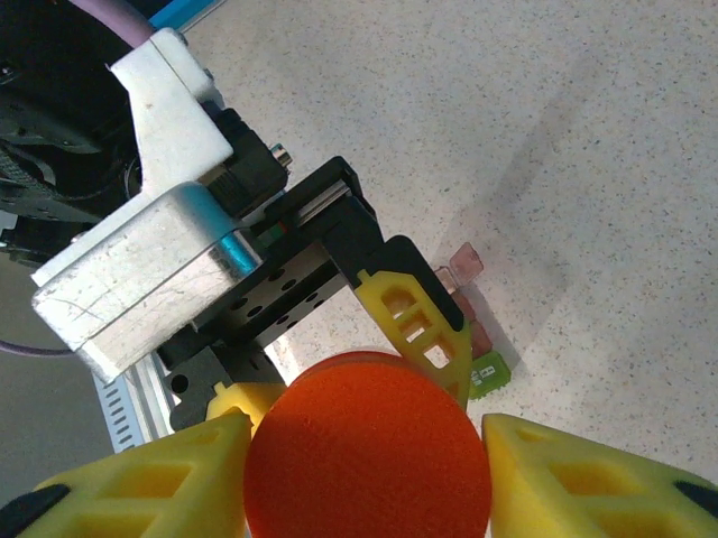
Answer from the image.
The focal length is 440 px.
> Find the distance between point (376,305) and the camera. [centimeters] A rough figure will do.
15 cm
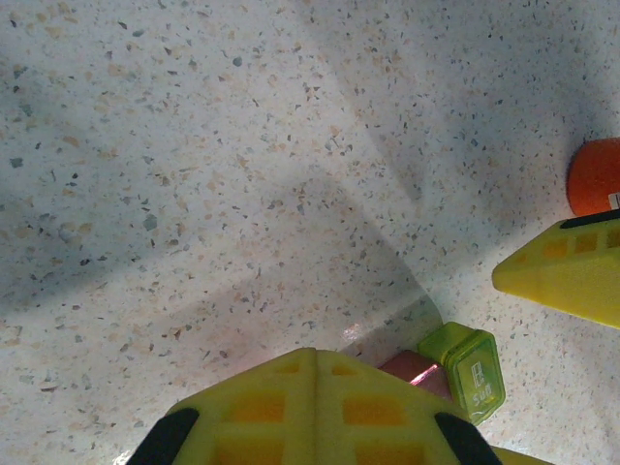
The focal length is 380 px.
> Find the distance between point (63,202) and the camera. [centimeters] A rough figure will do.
11 cm
